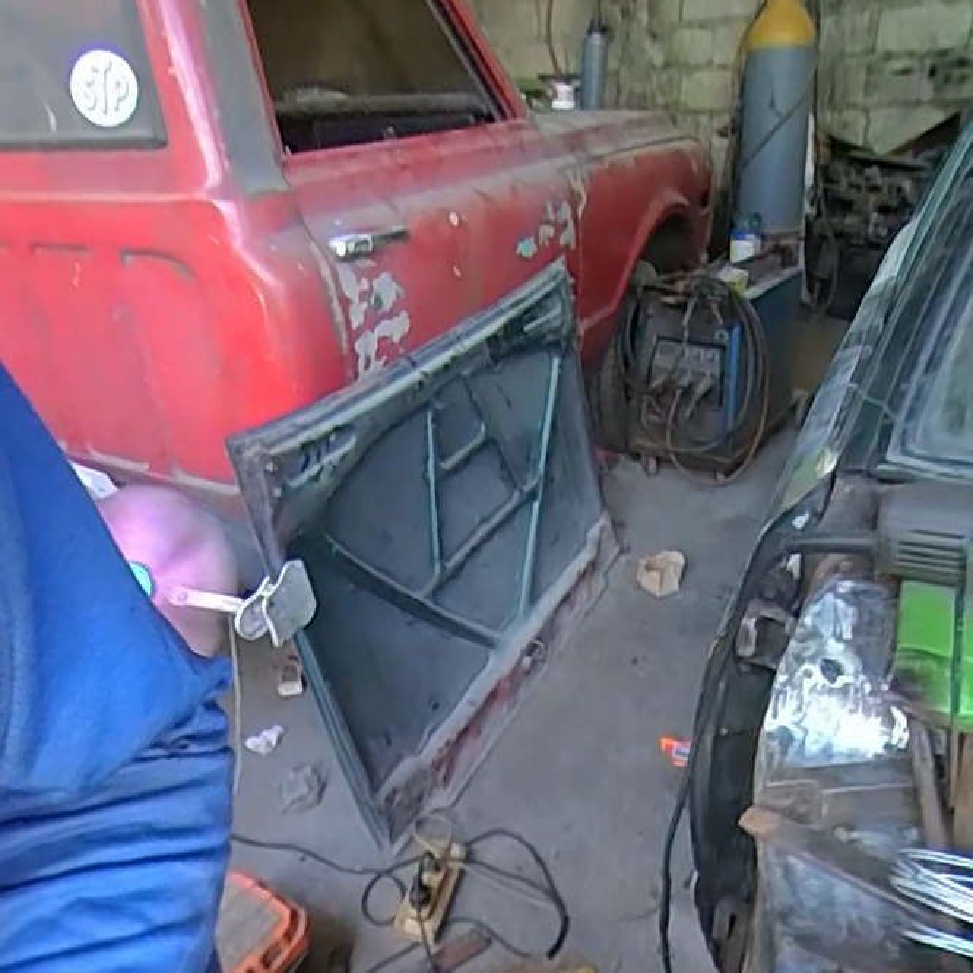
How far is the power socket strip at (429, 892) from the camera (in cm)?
151.2
